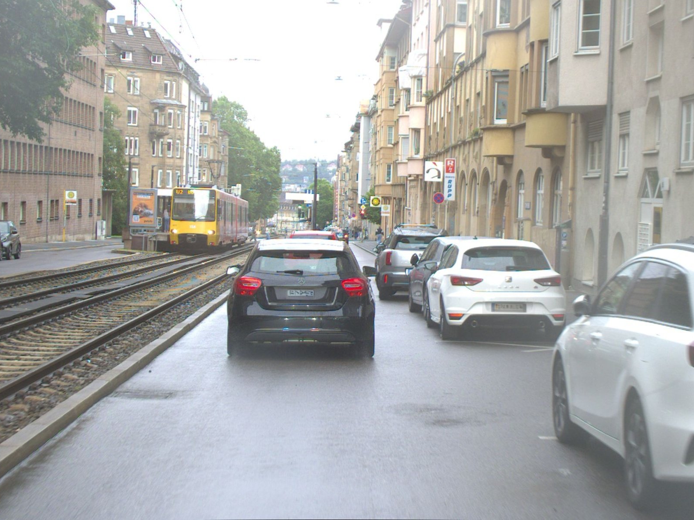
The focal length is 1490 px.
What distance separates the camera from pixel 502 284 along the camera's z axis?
67.4 feet

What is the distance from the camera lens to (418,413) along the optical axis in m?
12.9

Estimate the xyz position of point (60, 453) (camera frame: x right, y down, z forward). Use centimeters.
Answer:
(-199, 133, 1026)

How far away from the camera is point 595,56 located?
33.3 meters

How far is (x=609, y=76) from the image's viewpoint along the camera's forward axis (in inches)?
1300

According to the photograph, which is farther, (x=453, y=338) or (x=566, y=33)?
(x=566, y=33)

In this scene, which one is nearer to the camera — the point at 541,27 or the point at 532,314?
the point at 532,314

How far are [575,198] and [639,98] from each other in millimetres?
9337

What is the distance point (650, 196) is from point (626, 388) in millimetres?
21704

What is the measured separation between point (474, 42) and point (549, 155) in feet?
109

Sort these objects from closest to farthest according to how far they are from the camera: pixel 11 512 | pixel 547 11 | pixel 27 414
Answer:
pixel 11 512 < pixel 27 414 < pixel 547 11

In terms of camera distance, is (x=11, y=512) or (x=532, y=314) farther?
(x=532, y=314)

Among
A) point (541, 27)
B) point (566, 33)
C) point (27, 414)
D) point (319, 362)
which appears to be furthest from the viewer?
point (541, 27)

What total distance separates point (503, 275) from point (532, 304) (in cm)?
56

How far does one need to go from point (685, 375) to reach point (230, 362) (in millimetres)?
9824

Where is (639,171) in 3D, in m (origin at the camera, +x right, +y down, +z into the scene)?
(6.08, -1.82, 30.96)

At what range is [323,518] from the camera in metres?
8.16

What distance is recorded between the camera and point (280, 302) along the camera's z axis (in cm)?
1684

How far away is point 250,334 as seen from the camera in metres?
16.9

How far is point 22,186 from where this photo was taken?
261 feet

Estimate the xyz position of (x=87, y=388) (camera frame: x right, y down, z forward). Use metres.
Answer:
(-2.46, 1.21, 14.04)

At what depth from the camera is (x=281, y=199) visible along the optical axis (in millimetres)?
16943

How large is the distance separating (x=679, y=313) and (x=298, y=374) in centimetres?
891
